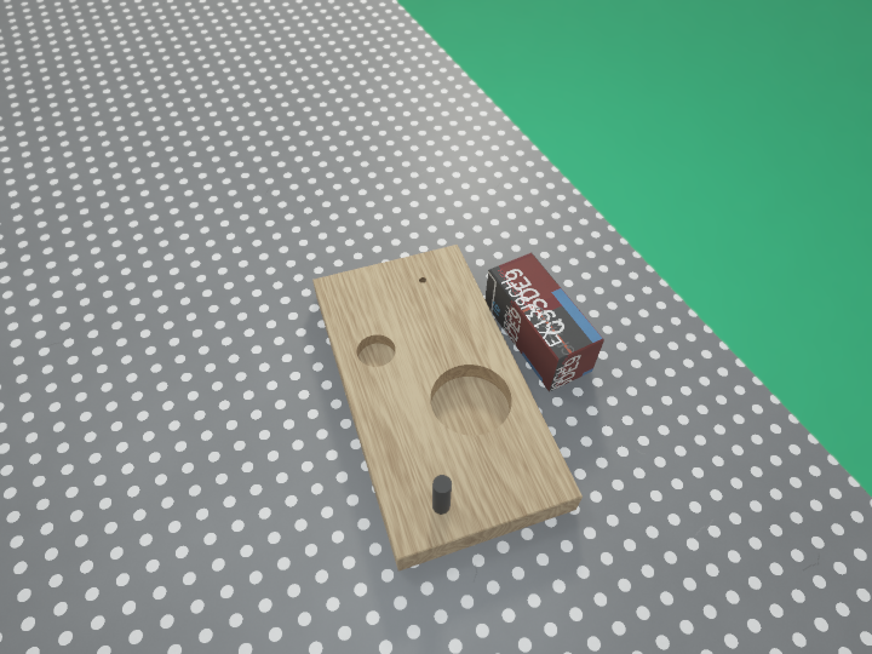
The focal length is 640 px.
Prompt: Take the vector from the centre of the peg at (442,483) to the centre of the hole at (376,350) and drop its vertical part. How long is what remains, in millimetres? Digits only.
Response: 90

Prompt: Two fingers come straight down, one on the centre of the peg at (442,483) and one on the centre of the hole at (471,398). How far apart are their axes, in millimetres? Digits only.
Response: 57

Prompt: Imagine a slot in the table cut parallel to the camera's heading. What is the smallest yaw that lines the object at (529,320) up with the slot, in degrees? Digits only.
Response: 29

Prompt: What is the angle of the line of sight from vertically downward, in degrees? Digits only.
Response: 36

